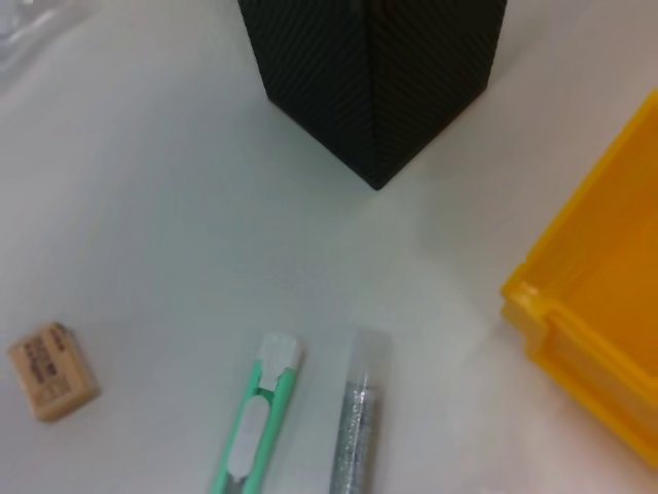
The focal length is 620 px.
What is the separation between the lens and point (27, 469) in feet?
0.755

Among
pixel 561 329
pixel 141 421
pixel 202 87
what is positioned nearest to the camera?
pixel 561 329

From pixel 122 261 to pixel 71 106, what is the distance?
8.5cm

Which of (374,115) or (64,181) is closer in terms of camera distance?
(374,115)

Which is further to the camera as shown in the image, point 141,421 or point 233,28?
point 233,28

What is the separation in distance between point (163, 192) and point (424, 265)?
0.116 m

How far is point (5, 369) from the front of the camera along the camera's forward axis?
0.246m

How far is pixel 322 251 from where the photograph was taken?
0.835 feet

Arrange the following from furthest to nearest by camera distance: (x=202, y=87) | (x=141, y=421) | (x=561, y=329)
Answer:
(x=202, y=87)
(x=141, y=421)
(x=561, y=329)

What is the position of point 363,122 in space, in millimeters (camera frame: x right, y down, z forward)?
(10, -45, 225)

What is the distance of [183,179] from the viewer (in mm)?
272

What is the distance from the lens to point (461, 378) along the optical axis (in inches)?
9.09

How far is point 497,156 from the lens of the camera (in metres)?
0.265

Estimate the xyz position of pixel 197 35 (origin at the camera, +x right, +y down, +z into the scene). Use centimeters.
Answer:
(-6.6, -10.2, 30.1)

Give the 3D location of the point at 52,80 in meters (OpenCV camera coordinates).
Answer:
(-0.134, -0.080, 0.298)

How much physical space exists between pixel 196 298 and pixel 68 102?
119mm

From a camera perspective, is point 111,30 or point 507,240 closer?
point 507,240

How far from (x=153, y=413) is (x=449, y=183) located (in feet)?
0.487

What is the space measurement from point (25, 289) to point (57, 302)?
16 mm

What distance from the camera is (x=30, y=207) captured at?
0.897 ft

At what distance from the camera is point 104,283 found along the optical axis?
0.843 ft

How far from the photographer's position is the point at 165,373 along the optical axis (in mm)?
240

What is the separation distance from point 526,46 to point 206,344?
19.3cm
